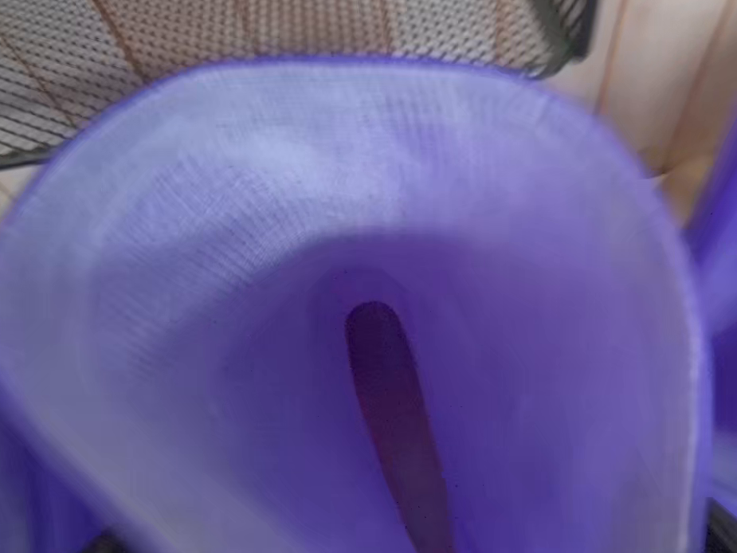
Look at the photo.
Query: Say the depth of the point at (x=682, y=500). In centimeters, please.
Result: About 6.9 cm from the camera.
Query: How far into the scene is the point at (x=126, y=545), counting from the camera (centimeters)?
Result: Around 8.6 cm.
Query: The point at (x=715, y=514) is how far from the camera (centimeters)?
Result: That's 8.3 cm.
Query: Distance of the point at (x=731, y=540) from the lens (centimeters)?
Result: Its depth is about 7.7 cm.
